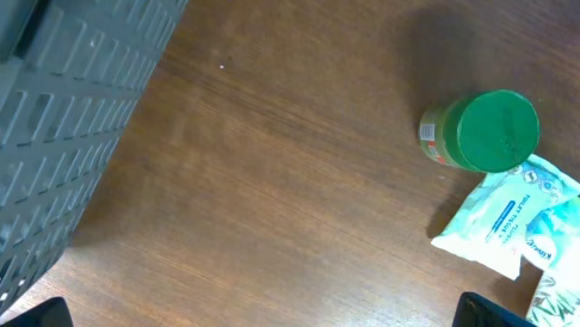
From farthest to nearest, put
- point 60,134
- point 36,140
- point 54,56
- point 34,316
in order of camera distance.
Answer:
point 60,134 > point 36,140 > point 54,56 > point 34,316

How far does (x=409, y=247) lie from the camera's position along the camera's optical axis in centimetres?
40.7

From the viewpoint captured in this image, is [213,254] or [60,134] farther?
[213,254]

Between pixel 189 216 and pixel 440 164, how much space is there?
0.859 feet

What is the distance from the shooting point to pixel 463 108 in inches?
12.45

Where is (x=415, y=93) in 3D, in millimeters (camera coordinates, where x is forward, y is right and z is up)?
(395, 124, 69)

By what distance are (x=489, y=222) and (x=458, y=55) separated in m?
0.165

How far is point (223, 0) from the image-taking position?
37.7cm

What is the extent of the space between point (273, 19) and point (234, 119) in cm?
10.4

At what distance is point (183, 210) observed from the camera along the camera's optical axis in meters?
0.391

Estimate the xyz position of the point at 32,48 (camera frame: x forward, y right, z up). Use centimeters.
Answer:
(14.4, -9.9, 4.4)

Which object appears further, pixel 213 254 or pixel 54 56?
pixel 213 254

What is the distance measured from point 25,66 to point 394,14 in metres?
0.334

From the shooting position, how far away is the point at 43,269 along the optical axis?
13.12 inches

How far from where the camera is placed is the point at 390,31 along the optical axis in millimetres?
388

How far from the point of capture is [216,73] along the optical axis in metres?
0.382

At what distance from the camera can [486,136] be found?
1.038 feet

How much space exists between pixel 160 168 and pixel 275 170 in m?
0.116

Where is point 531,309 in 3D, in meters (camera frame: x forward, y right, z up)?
(0.395, 0.242, -0.147)

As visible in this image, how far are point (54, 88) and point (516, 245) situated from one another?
0.402 m

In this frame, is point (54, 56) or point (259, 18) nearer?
point (54, 56)

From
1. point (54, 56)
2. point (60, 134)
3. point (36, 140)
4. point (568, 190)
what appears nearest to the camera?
point (54, 56)

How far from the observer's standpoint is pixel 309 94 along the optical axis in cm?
38.9
